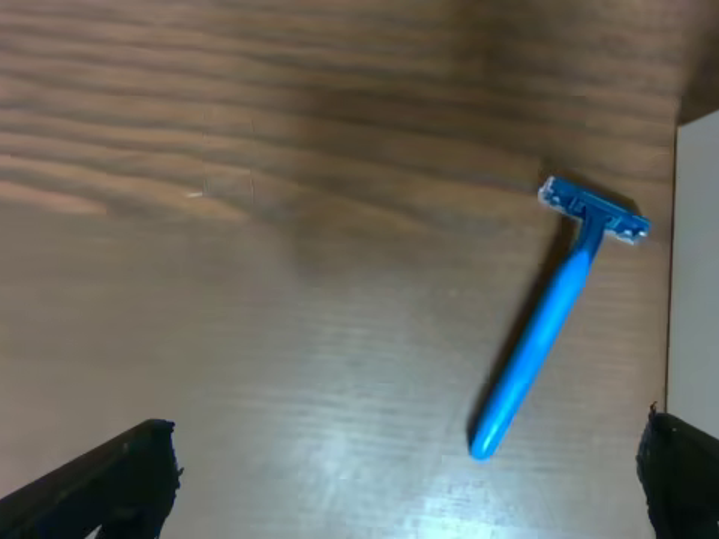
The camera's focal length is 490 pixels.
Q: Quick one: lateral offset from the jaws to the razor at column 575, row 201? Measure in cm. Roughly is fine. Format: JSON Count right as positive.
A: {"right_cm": 7}
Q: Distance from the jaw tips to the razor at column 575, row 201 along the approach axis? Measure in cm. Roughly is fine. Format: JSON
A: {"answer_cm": 11}
